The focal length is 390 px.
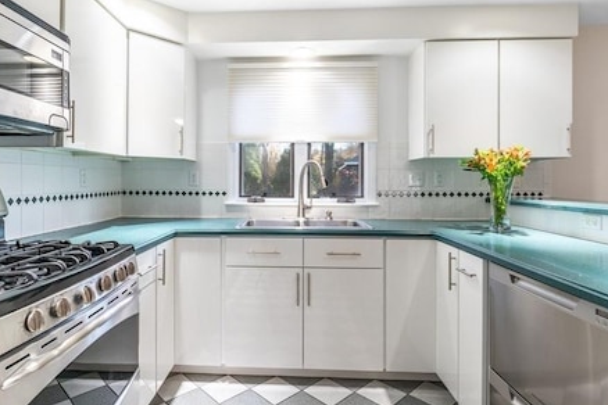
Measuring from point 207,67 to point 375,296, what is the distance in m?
1.92

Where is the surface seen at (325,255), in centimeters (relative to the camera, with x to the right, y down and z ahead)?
(11, 30, 229)

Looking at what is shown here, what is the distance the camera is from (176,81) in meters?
2.41

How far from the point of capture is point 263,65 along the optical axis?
9.02 feet

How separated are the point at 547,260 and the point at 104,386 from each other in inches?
65.0

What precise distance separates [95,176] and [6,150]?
0.77 meters

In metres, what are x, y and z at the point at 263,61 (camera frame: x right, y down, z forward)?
(-0.30, -1.02, 2.76)

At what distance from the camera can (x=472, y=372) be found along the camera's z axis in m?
1.91

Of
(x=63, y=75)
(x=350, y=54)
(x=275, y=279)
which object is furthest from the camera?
(x=350, y=54)

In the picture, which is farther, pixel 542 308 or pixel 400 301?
pixel 400 301

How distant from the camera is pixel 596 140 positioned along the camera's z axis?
2909mm

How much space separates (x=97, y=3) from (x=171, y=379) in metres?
2.07

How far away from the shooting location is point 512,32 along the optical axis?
8.09 ft

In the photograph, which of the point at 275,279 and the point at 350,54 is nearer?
the point at 275,279

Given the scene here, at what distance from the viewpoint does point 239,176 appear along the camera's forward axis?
9.72 ft

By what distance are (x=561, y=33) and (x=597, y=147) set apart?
90 cm

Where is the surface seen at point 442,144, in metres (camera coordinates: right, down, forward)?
(0.85, -0.37, 2.53)

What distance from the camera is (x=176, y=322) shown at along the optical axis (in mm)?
2265

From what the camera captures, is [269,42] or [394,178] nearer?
[269,42]

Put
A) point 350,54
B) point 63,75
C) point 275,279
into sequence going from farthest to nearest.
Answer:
1. point 350,54
2. point 275,279
3. point 63,75

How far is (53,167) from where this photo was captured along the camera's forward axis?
1.97m

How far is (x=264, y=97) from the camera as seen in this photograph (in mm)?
2773

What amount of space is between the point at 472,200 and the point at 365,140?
85cm
